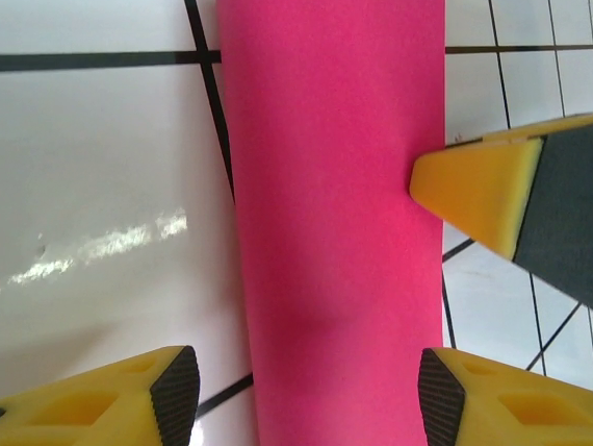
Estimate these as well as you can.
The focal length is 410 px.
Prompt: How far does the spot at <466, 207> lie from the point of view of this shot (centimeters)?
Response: 12.2 centimeters.

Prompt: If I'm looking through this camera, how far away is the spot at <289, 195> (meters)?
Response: 0.120 meters.

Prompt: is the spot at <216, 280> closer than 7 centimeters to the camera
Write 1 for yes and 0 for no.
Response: 0

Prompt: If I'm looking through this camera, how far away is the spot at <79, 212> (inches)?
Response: 4.0 inches.

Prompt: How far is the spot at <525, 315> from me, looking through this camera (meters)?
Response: 0.261 meters.

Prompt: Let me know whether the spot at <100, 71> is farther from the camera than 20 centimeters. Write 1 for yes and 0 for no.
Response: 0

